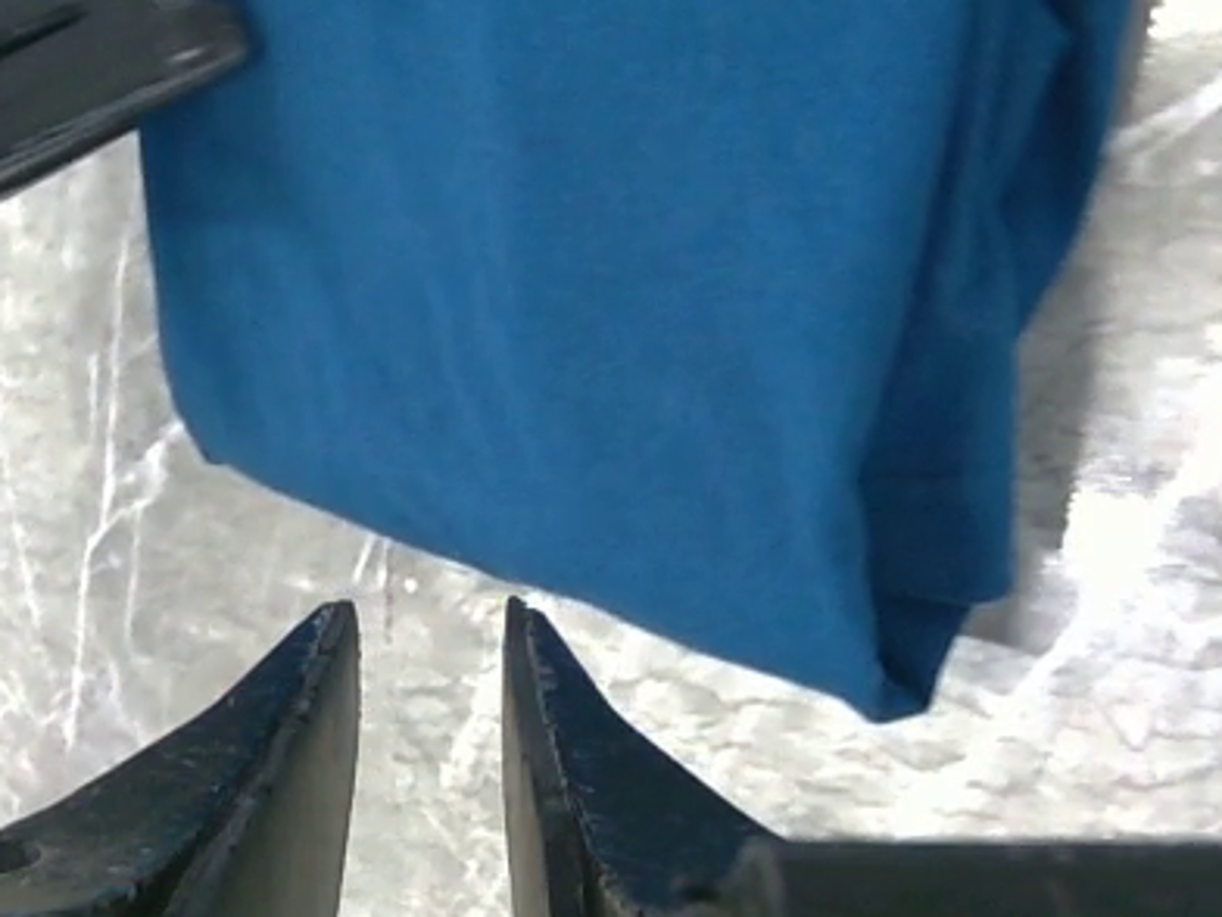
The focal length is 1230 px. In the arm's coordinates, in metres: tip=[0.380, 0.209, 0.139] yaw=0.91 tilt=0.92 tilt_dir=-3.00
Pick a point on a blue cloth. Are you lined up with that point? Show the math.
Blue cloth: pixel (615, 235)
Spot straight below the gripper: (767, 490)
Offset right in the image ≈ -0.032 m
Offset up in the image ≈ 0.040 m
Image right, in the arm's axes = (cos(yaw), sin(yaw)) = (cos(0.91), sin(0.91)) = (0.614, 0.790)
Image up, in the arm's axes = (-sin(yaw), cos(yaw)) = (-0.790, 0.614)
Move = offset right × image right + offset up × image up = -0.032 × (0.614, 0.790) + 0.040 × (-0.790, 0.614) = (-0.051, -0.001) m
Target = tip + move = (0.380, 0.209) + (-0.051, -0.001) = (0.329, 0.208) m
Length of the move = √((-0.051)² + (-0.001)²) = 0.051 m
Lined up (within 0.02 m)? 0.051 ≥ 0.02, so no
